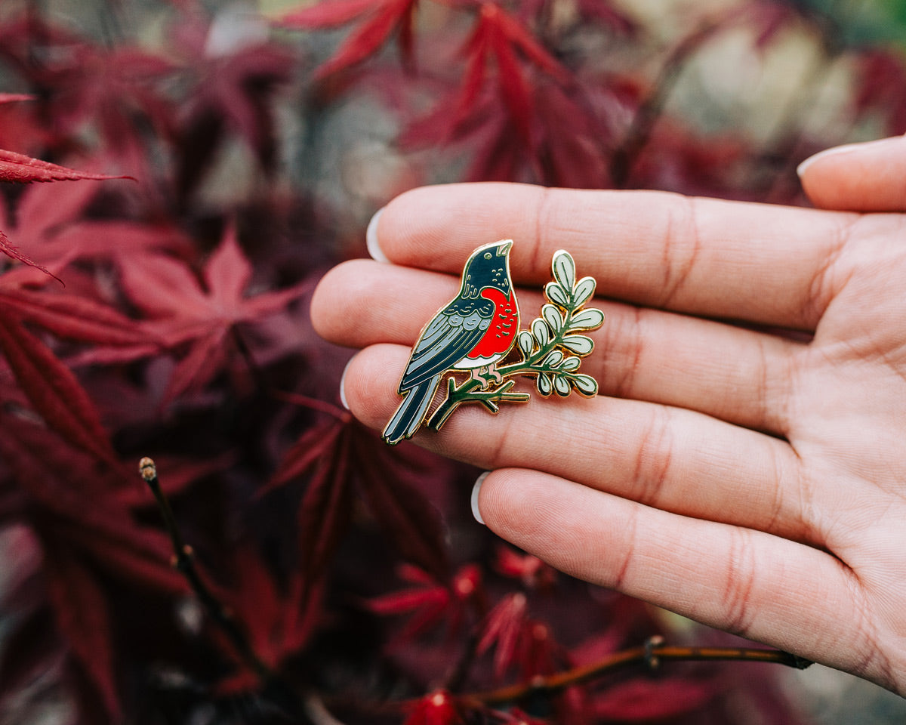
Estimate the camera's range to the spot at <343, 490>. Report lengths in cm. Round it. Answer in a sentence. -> That's 12 cm.
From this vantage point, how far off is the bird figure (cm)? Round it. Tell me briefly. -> Somewhere near 14 cm.
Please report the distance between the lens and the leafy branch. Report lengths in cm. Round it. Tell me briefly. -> 14 cm.
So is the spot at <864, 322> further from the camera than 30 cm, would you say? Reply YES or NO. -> NO
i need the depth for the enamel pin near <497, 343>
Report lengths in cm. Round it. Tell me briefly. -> Depth: 14 cm.
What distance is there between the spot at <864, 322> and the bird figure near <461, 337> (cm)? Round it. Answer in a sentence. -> My estimate is 7 cm.
